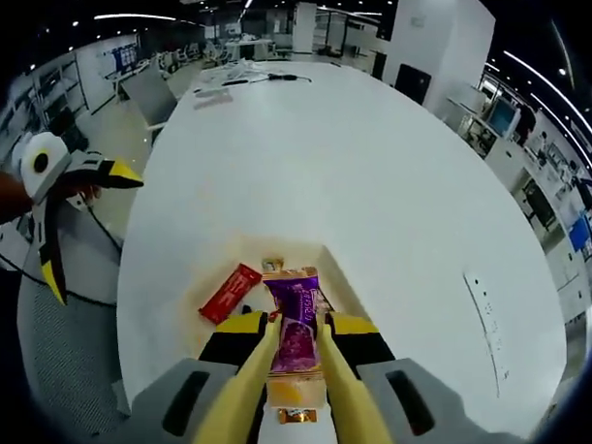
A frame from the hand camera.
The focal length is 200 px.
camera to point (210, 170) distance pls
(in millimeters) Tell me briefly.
From the lens, point (210, 170) is about 380 mm away.
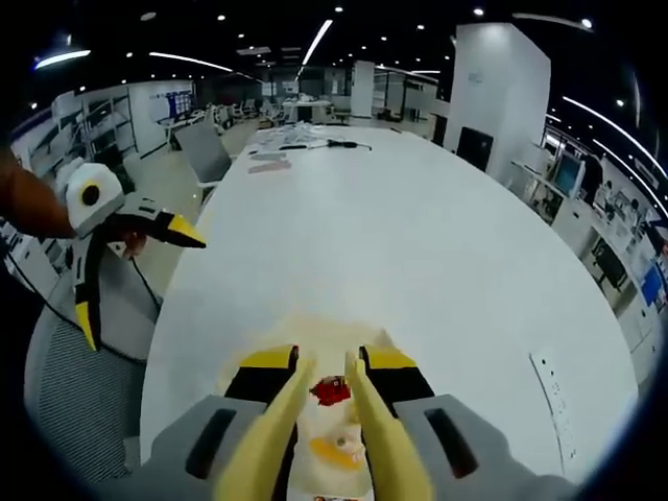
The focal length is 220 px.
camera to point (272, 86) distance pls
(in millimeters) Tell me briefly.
From the lens, point (272, 86) is about 5013 mm away.
